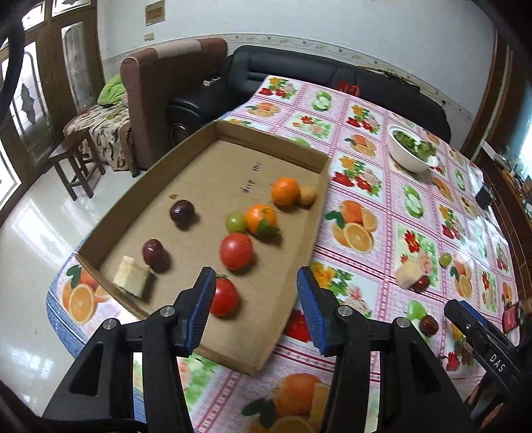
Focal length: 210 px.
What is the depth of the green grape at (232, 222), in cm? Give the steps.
Real span ≈ 2.2 cm
Opposite edges: (225, 222), (245, 222)
Apparent span = 245 − 225 = 20 px
Distance = focal length × real span / apparent span = 210 × 2.2 / 20 = 23.1 cm
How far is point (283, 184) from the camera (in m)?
0.243
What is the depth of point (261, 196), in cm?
27.0
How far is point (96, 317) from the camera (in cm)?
14.7
